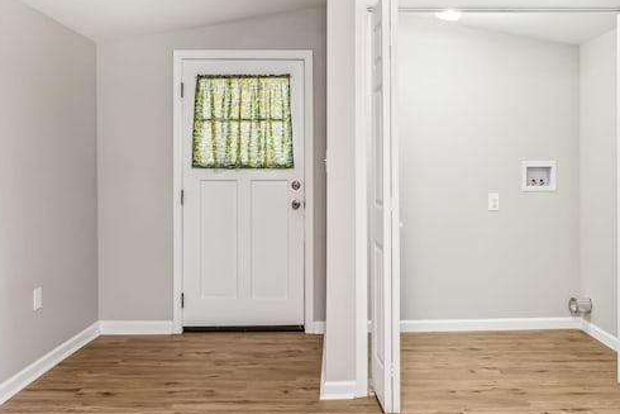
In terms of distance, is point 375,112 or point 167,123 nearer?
point 375,112

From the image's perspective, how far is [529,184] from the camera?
165 inches

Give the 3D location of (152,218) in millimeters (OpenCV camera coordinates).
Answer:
(-1152, 80, 4251)

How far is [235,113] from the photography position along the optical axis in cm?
421

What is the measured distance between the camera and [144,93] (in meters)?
4.22

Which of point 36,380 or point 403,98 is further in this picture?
point 403,98

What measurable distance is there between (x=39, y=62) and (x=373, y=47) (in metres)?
1.95

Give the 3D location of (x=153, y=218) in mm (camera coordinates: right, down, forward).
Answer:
(-1142, 80, 4251)

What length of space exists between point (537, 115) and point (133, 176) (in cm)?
305

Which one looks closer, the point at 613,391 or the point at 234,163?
the point at 613,391

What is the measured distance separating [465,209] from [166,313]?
2.35 meters

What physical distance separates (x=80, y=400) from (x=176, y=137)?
192 cm

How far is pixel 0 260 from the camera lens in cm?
303

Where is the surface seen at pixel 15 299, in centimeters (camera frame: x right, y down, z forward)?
(-158, 49, 318)

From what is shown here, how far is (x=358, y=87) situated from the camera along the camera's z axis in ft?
9.61

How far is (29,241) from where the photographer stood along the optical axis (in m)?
3.31

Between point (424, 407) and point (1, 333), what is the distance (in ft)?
7.20

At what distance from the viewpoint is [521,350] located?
12.3 ft

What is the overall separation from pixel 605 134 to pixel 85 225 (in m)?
3.66

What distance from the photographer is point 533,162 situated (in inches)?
165

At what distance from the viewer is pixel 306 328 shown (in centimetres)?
423
